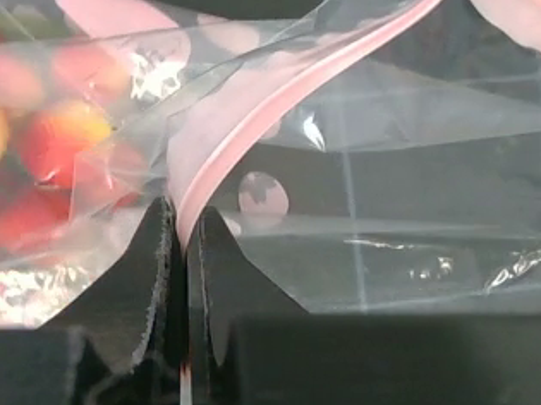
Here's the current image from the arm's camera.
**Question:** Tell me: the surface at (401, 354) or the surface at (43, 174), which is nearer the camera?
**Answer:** surface at (401, 354)

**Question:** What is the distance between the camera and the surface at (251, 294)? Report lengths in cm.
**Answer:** 10

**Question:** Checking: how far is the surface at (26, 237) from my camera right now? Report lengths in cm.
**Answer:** 31

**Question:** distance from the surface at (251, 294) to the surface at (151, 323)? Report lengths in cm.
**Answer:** 2

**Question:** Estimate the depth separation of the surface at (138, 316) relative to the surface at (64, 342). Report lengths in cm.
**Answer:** 5

